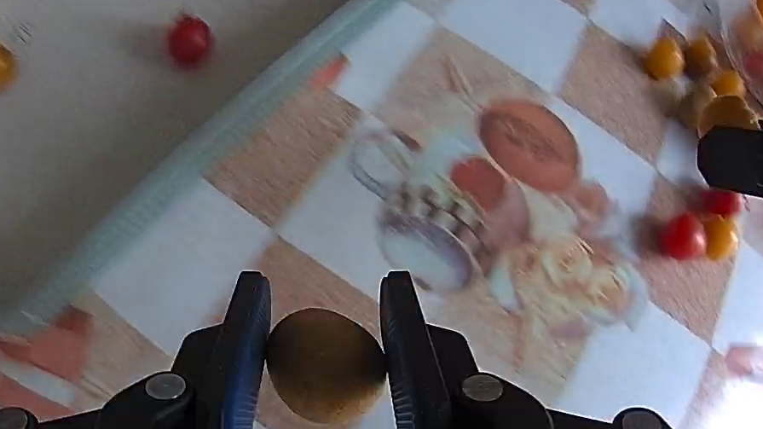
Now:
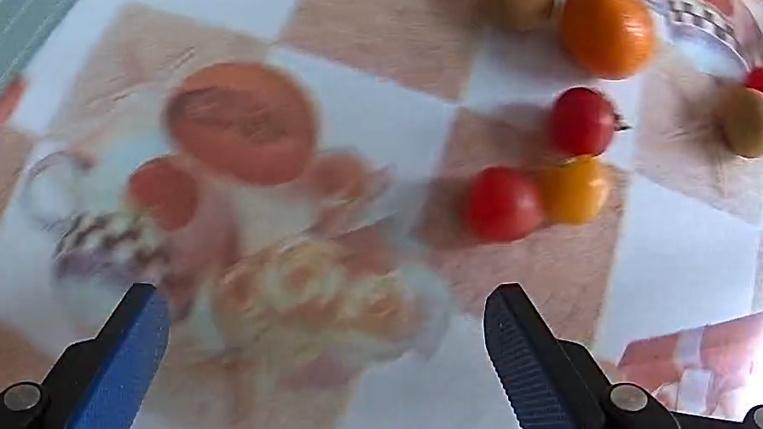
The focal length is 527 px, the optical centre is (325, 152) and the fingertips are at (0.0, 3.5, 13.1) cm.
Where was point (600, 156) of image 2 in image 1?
[735, 221]
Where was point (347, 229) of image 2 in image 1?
[592, 235]
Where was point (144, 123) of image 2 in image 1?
[460, 126]
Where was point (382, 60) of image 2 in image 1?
[616, 127]
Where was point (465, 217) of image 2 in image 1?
[660, 242]
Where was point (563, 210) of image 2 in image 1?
[714, 249]
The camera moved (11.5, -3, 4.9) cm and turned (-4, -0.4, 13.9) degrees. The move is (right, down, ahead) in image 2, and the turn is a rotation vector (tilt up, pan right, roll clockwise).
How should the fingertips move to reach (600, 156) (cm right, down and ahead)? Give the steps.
In image 1: (735, 221)
Lens distortion: too large to triangulate
Depth ≈ 16.1 cm
Right of the camera ≈ 9.3 cm
Down from the camera ≈ 0.2 cm
From the fingertips = (right, down, depth) - fingertips = (9.3, 0.2, 16.1) - (0.0, 3.5, 13.1) = (9.3, -3.3, 3.0) cm
Would the fingertips close on that exact spot? no
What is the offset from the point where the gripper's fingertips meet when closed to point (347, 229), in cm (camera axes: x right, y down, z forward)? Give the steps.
In image 1: (592, 235)
Lens distortion: too large to triangulate
Depth ≈ 15.6 cm
Right of the camera = (x - centre x) × depth / focal length = (347 - 325) × 15.6 / 527 = 0.7 cm
Down from the camera = (y - centre y) × depth / focal length = (229 - 152) × 15.6 / 527 = 2.3 cm
From the fingertips = (right, down, depth) - fingertips = (0.7, 2.3, 15.6) - (0.0, 3.5, 13.1) = (0.7, -1.2, 2.5) cm
Would the fingertips close on that exact spot? no
